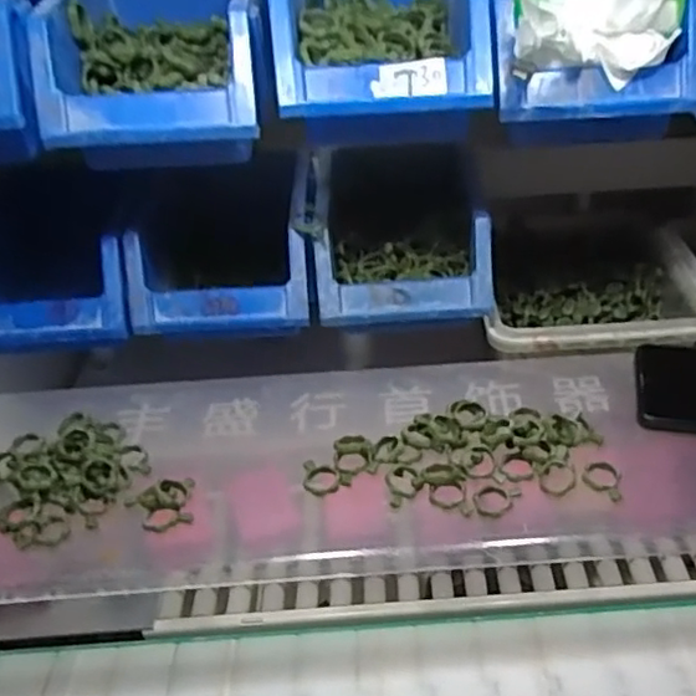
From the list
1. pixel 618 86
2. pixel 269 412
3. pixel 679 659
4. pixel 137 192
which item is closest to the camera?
pixel 679 659

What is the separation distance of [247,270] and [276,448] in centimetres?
18.2

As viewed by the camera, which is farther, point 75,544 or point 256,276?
point 256,276

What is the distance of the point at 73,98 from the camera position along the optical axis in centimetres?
47.6

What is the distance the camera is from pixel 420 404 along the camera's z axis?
0.488 m

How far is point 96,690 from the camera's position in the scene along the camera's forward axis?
0.433m

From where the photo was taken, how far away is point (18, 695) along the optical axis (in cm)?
43.8

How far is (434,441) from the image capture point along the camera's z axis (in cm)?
43.9

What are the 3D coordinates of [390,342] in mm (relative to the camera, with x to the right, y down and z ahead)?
(44, -1, 731)

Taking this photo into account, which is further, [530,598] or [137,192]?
[137,192]

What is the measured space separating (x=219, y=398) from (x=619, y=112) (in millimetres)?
305

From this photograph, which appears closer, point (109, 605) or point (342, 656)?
point (342, 656)

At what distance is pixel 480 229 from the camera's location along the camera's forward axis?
52.4cm

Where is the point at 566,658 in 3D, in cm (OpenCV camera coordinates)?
(13.4, 18.9, 41.6)

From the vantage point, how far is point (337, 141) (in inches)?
25.38

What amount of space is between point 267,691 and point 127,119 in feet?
1.128

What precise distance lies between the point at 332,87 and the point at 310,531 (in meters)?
0.284

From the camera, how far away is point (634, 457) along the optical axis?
53.6 cm

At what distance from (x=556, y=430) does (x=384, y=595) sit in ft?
0.534

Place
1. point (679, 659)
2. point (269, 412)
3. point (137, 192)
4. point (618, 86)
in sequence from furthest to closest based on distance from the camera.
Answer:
point (137, 192), point (269, 412), point (618, 86), point (679, 659)

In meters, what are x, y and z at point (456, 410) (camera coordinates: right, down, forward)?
(0.069, 0.041, 0.457)

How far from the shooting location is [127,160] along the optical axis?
0.490 metres

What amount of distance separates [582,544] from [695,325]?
0.173m
